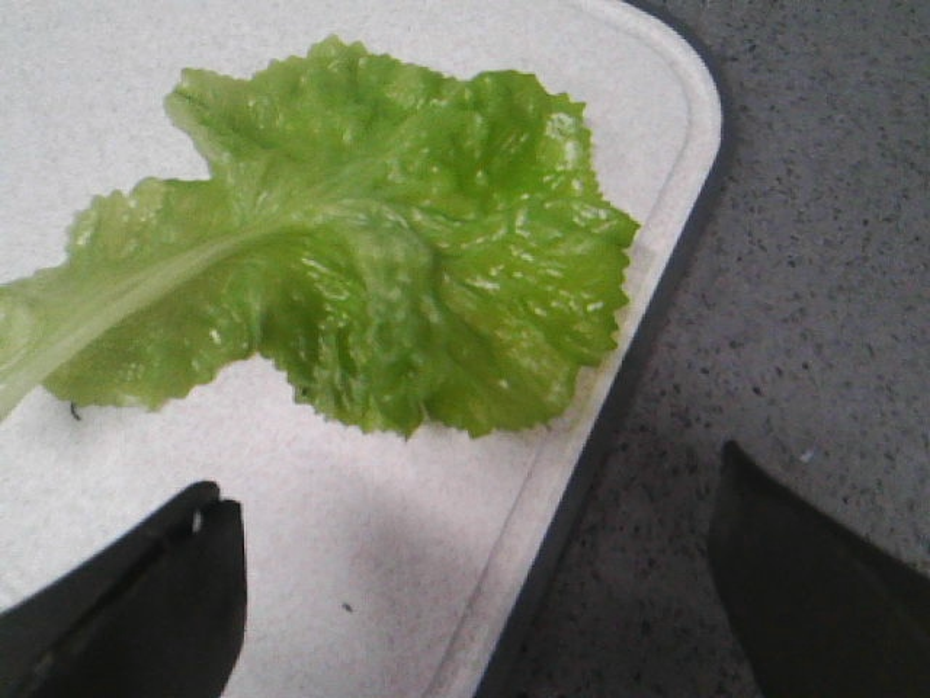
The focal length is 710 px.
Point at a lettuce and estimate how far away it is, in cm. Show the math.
Location: (401, 233)
Edge pixels: (74, 223), (623, 247)
Size in the image = sqrt((623 - 74)^2 + (247 - 223)^2) = 550 px
True size: about 13.7 cm
Depth = focal length * true size / size in the image = 710 * 13.7 / 550 = 17.7 cm
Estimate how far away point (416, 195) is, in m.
0.184
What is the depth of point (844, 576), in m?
0.081
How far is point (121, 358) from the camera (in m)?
0.173
